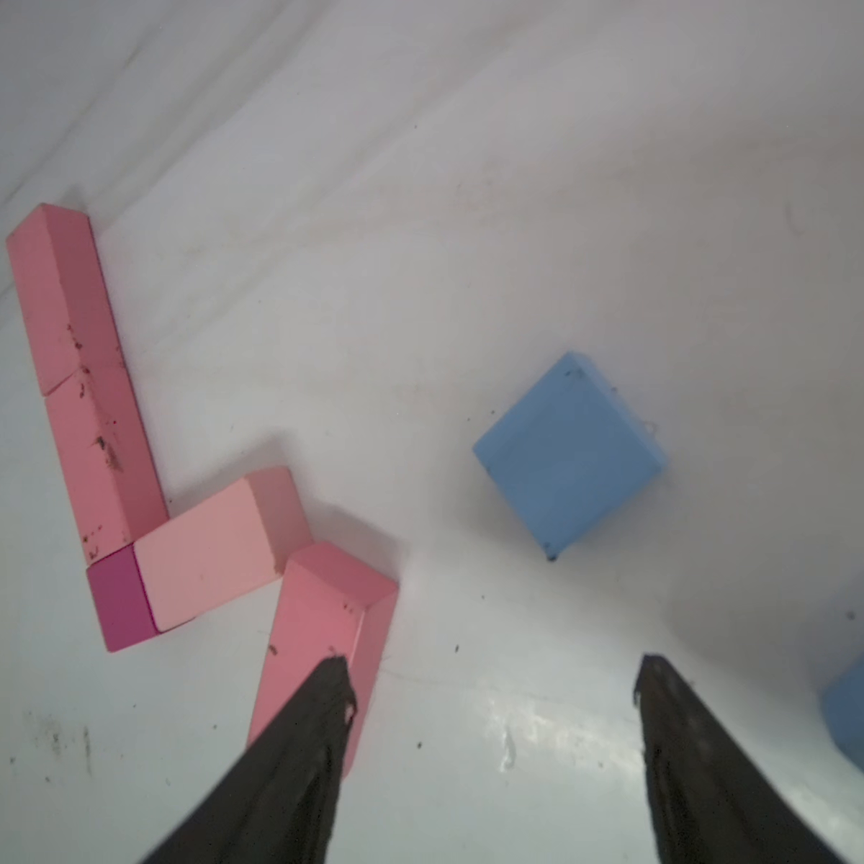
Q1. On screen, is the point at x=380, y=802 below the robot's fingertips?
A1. yes

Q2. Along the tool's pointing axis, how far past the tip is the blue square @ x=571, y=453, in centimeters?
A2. about 2.5 cm

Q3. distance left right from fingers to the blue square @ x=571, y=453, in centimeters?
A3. 1.6 cm right

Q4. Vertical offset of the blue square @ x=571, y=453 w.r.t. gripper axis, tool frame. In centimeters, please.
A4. 3.6 cm up

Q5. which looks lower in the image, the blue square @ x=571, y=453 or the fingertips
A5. the fingertips

